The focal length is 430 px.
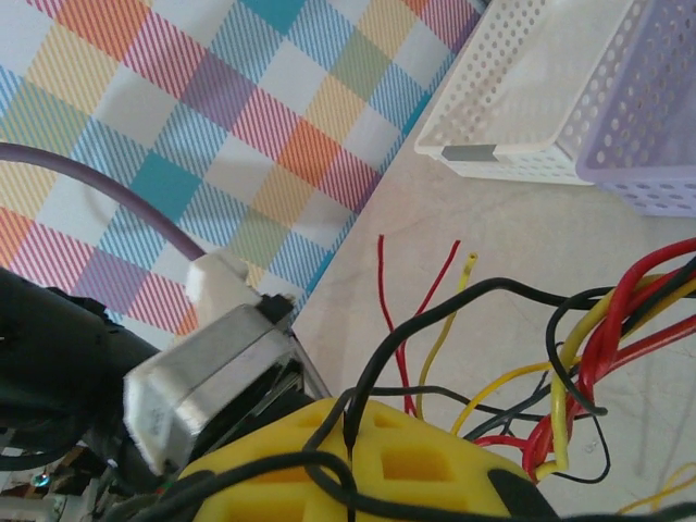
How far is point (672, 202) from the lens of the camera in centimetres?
30.6

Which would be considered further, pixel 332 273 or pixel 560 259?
pixel 332 273

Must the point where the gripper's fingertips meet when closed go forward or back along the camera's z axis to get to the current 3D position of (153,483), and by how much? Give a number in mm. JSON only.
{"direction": "forward", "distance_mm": 83}

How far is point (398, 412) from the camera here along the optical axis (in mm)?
83

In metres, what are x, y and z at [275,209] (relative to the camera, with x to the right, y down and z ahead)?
(-0.118, -0.093, 0.750)

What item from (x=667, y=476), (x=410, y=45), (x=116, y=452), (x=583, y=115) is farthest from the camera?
(x=410, y=45)

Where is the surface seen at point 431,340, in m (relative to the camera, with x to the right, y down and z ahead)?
(0.099, 0.088, 0.479)

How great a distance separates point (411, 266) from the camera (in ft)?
1.862

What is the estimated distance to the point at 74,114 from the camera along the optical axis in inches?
23.59

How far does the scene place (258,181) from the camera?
723mm

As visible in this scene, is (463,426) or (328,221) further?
(328,221)

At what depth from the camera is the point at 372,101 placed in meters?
0.760

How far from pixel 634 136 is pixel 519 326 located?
18.4 centimetres

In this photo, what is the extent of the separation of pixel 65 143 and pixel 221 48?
0.869 feet

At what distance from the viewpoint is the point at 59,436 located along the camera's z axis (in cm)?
18.5

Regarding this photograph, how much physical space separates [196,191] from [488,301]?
0.487m

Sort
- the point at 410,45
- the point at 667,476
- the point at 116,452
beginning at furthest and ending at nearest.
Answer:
the point at 410,45, the point at 667,476, the point at 116,452

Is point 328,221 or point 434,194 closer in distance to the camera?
point 434,194

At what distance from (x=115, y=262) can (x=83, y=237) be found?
5.9 cm

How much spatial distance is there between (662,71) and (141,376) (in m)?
0.431

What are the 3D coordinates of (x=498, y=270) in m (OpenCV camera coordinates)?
(0.163, 0.008, 0.446)

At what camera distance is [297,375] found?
208 mm

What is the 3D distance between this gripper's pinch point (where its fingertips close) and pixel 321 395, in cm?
52.9

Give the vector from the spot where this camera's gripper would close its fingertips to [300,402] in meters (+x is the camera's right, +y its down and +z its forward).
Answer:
(-0.020, 0.028, 0.099)

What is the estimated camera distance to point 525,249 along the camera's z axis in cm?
43.0

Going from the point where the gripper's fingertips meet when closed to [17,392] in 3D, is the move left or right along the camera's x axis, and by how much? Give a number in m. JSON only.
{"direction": "left", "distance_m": 0.123}

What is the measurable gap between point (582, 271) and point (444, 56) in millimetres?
572
